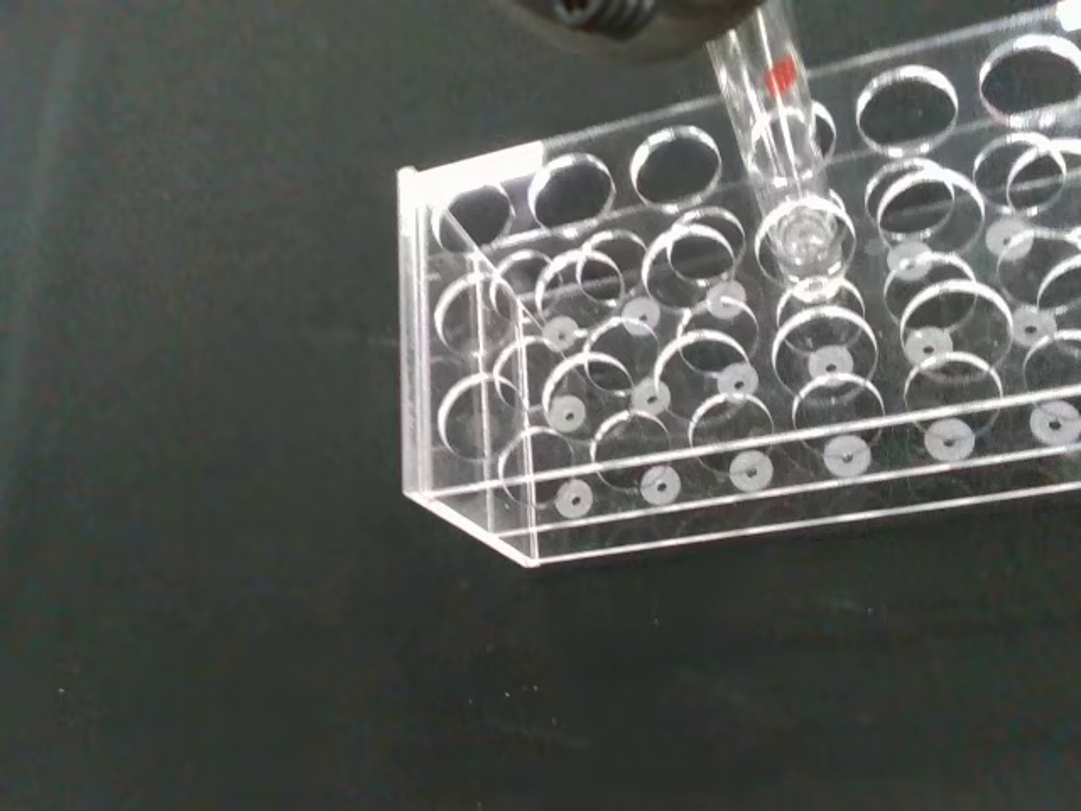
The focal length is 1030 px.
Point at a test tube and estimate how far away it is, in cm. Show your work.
Pixel: (767, 134)
Endpoints: (745, 165), (817, 144)
Size in the image = √((817 − 745)² + (165 − 144)²) = 75 px
Real size ≈ 1.4 cm
Depth = focal length × real size ÷ size in the image = 1030 × 1.4 ÷ 75 = 19.2 cm
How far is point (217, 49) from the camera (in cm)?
38.2
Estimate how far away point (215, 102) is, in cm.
37.4
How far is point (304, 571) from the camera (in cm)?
29.9
